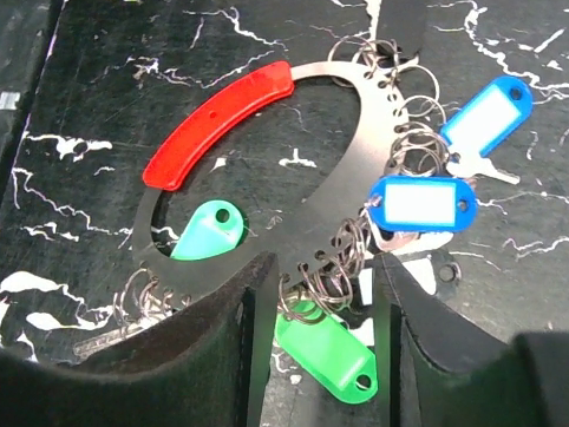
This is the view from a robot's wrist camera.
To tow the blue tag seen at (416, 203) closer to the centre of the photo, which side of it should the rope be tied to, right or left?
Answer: Left.
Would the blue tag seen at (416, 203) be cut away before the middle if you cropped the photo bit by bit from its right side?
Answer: Yes.
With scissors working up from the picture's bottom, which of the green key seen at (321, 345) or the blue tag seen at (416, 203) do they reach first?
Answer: The green key.
